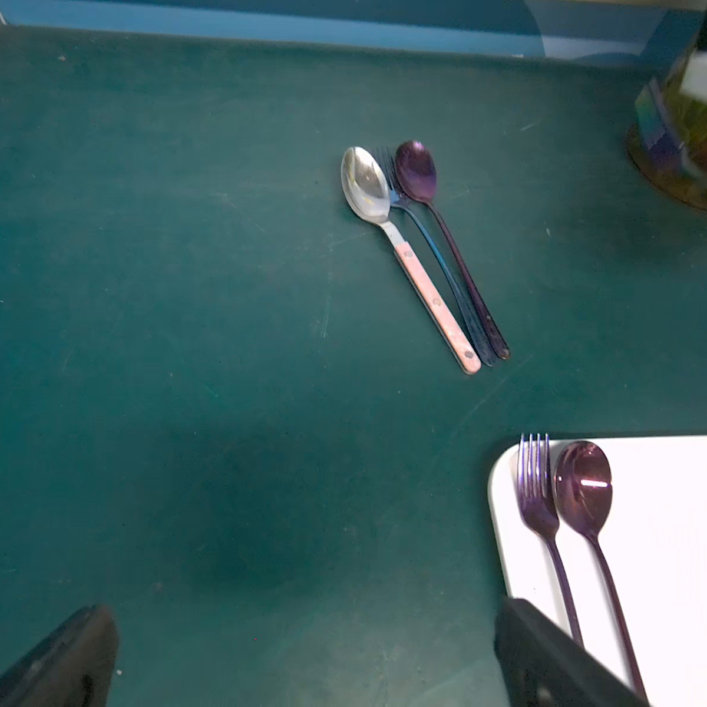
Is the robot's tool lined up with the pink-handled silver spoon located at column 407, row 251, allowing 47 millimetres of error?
No.

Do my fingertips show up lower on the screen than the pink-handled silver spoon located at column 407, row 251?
Yes.

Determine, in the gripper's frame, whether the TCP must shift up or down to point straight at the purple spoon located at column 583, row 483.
Down.

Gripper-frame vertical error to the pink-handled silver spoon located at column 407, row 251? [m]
Up: 0.029 metres.

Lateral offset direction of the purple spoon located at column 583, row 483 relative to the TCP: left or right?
Right.

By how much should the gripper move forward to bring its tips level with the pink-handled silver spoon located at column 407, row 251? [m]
0.262 metres.

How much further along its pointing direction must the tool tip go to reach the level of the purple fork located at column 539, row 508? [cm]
12.3 centimetres.

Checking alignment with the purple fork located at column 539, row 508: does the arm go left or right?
Right.

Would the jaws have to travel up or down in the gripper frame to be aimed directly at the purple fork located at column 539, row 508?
Down.

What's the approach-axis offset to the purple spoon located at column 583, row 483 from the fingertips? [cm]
12.6 centimetres.

